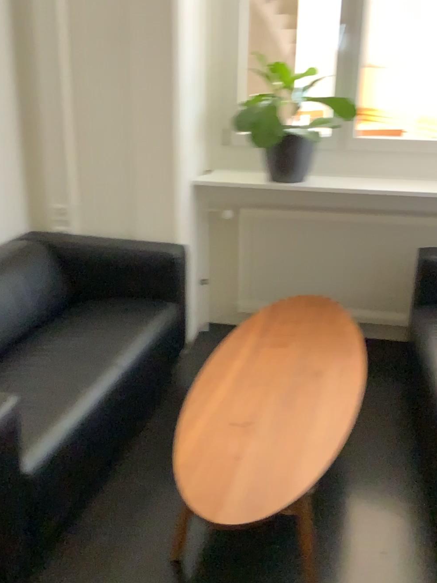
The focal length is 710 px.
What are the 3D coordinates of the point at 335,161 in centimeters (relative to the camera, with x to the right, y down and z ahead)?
(60, -67, 366)

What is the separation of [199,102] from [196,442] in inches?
77.2

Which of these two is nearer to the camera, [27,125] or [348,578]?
[348,578]

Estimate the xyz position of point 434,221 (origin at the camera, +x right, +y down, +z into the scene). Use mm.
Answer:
(1085, -353, 3563)

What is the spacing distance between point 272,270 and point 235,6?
1400 mm

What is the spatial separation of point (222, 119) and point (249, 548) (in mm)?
2303

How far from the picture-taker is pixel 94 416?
7.75ft

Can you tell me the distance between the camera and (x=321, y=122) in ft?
11.5

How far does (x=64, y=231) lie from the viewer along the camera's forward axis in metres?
3.66

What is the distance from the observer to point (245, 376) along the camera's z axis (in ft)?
8.52

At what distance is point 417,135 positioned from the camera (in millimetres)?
3593

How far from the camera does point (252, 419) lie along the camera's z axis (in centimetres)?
231

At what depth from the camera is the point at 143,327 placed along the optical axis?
9.72ft

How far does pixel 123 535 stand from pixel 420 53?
2641 millimetres

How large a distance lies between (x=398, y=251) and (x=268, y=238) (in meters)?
0.68

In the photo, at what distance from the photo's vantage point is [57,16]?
3309 mm

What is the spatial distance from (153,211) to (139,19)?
907 mm

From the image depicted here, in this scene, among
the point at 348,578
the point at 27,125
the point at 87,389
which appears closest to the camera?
the point at 348,578

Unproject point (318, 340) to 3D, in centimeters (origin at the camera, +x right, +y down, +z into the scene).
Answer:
(41, 20, 293)

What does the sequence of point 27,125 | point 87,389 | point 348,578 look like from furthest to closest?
point 27,125, point 87,389, point 348,578

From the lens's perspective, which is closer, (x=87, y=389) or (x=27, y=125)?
(x=87, y=389)

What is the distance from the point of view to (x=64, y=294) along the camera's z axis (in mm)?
3306
